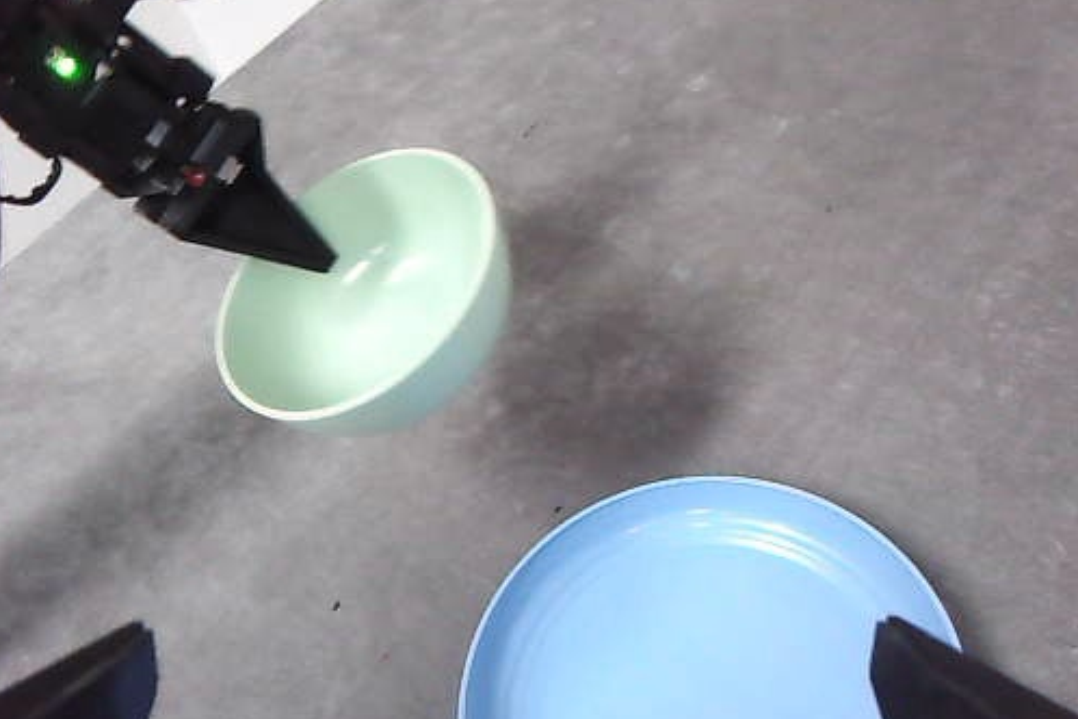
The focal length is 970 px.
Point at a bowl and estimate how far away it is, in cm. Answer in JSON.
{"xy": [371, 295], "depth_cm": 47.6}
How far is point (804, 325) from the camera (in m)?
0.514
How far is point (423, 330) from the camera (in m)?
0.463
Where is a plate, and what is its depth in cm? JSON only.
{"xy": [702, 704], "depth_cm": 40.1}
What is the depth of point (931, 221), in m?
0.531
